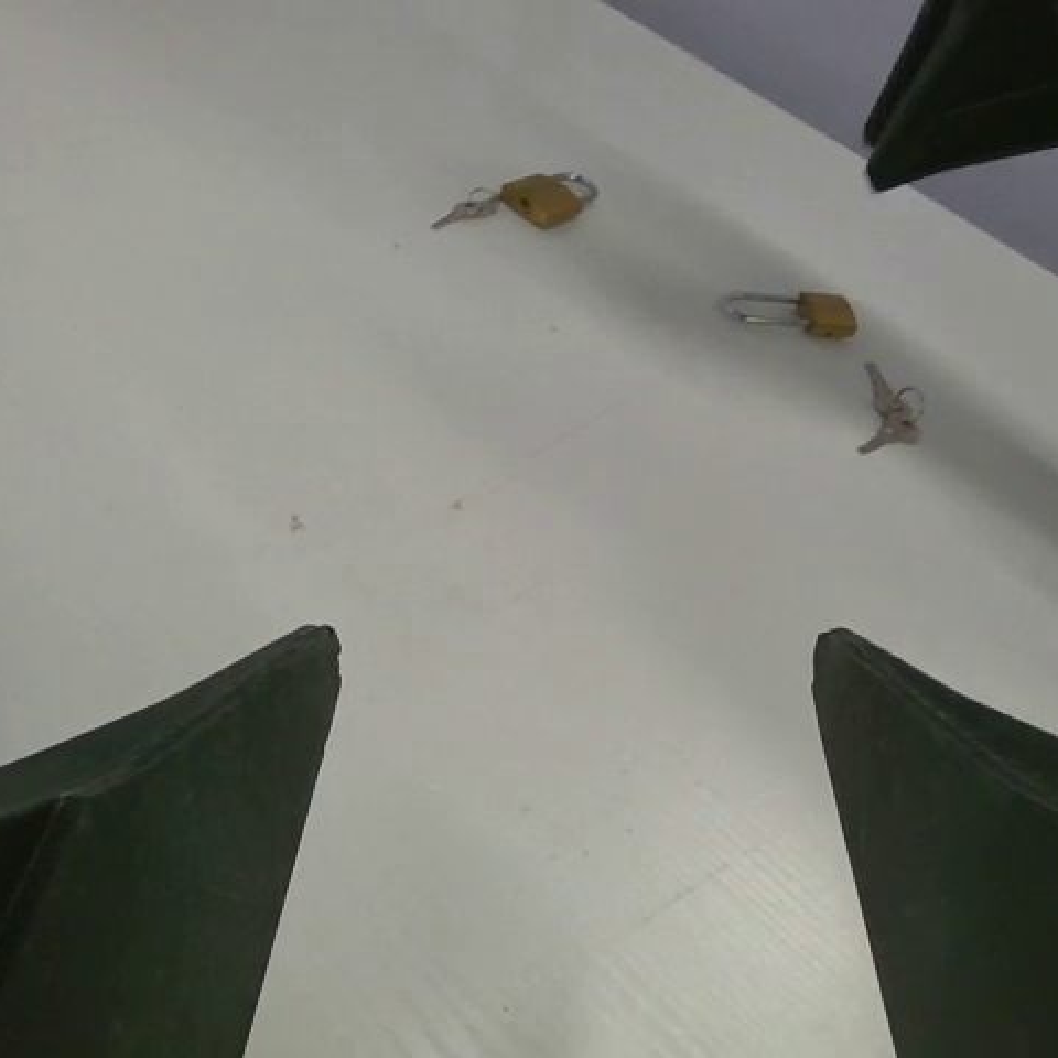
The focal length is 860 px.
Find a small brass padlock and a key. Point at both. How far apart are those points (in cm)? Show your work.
Small brass padlock: at (821, 314), depth ≈ 47.0 cm
Key: at (483, 199), depth ≈ 48.4 cm
Offset in the image plane ≈ 19.9 cm
Depth offset = 48.4 − 47.0 = 1.4 cm
Total distance = √(offset in the image plane² + depth offset²) = √(19.9² + 1.4²) = 19.9 cm
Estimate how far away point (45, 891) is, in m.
0.07
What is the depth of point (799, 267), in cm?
51.7
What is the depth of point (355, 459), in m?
0.34
